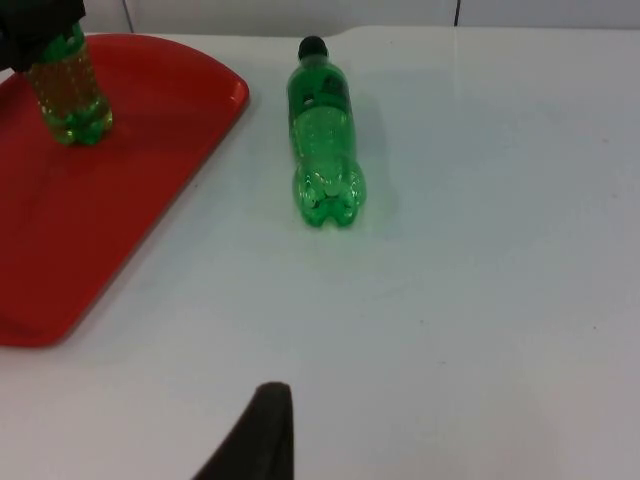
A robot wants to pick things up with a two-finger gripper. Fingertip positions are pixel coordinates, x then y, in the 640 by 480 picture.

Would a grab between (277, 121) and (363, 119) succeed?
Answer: Yes

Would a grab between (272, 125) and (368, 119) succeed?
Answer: Yes

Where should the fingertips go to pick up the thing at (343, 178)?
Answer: [[278, 120], [361, 113]]

